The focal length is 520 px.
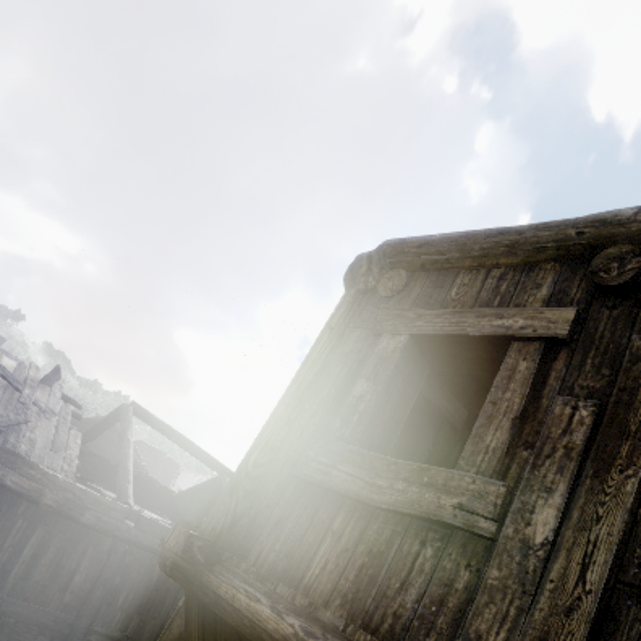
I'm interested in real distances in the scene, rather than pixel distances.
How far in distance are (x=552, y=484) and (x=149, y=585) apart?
13195 mm

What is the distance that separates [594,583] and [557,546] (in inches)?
8.4

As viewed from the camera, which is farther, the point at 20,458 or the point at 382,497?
the point at 20,458

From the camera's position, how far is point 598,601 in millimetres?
2095

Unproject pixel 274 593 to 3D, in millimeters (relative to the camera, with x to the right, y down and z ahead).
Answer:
(-268, 1597, 2835)

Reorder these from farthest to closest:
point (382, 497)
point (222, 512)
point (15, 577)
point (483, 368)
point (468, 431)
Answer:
point (15, 577) → point (468, 431) → point (483, 368) → point (222, 512) → point (382, 497)

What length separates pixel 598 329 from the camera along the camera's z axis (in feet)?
10.1

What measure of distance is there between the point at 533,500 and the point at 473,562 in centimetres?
41

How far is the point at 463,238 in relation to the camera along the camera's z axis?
4.07 metres

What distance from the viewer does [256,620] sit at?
8.82 feet

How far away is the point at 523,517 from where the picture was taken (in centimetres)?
248

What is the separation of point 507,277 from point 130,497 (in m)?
12.7

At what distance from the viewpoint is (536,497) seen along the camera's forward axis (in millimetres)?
2520

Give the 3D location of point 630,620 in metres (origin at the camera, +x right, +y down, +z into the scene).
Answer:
(1.20, 1.18, 2.05)

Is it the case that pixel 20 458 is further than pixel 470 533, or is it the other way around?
pixel 20 458

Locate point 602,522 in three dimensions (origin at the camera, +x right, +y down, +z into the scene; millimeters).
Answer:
(1212, 888, 2325)

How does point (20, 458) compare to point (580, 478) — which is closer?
point (580, 478)

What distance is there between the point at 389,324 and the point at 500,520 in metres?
1.67

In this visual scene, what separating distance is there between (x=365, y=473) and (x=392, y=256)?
197 centimetres

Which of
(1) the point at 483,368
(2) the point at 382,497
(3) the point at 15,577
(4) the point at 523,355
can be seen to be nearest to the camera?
(2) the point at 382,497

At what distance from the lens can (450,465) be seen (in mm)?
5453

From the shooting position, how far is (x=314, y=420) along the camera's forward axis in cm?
370

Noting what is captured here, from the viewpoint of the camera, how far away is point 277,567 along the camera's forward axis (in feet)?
9.82
